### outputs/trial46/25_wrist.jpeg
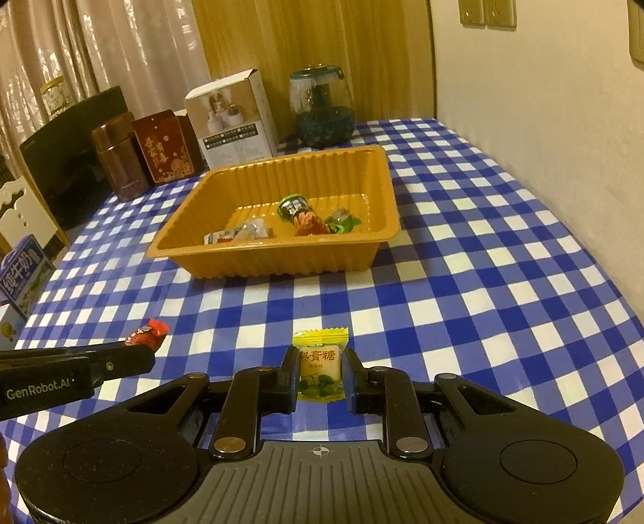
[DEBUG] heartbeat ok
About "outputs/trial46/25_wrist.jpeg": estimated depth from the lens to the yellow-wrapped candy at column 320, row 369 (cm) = 12.6
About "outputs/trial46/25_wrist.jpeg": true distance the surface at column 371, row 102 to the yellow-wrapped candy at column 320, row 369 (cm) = 68.3
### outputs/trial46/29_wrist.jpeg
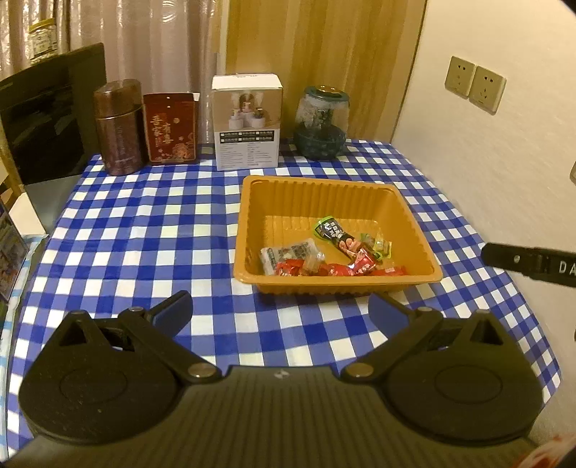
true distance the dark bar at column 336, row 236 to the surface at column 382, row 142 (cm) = 50.2
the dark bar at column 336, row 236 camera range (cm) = 40.8
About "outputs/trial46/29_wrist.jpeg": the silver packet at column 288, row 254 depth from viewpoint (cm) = 37.2
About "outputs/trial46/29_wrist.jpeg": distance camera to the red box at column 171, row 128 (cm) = 49.3
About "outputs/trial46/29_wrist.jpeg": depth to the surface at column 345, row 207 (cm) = 46.3
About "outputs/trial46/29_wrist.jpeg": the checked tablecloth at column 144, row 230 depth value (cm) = 40.2
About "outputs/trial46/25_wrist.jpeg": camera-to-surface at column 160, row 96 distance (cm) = 125.5
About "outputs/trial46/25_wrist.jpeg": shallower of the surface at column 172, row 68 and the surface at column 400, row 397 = surface at column 400, row 397
